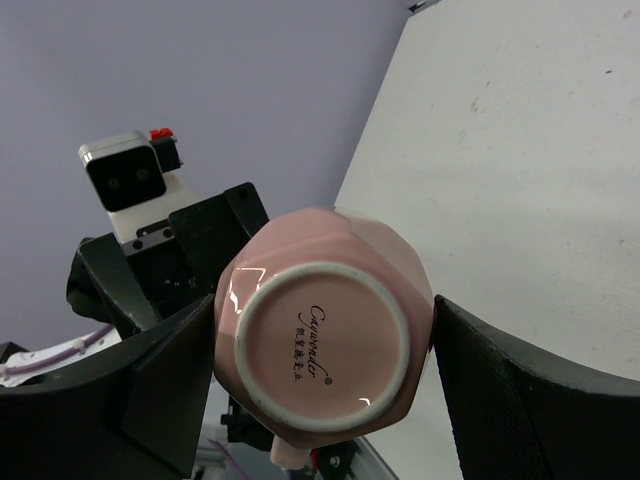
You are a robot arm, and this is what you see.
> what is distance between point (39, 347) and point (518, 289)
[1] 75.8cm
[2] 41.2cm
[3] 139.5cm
1
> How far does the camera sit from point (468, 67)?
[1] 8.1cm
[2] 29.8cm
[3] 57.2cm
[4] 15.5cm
3
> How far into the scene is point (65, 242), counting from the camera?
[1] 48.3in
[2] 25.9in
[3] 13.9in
2
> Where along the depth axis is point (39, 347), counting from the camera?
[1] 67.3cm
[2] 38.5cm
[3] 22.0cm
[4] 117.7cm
1
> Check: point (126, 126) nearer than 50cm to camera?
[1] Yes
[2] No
2
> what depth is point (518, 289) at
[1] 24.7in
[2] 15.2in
2
